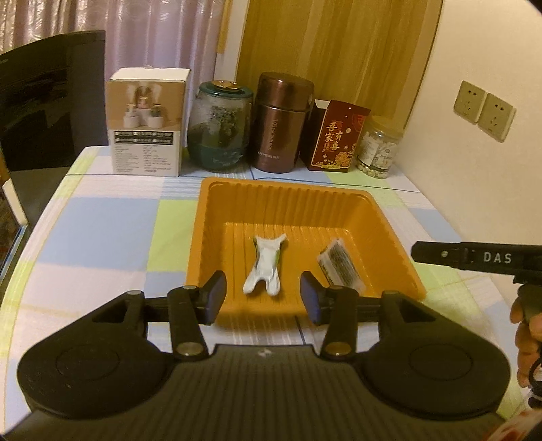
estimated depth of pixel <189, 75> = 0.387 meters
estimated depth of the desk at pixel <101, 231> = 0.314 meters
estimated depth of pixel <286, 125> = 0.470 meters
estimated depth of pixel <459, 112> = 0.449 meters
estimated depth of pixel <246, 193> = 0.370 meters
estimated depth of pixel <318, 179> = 0.539 meters
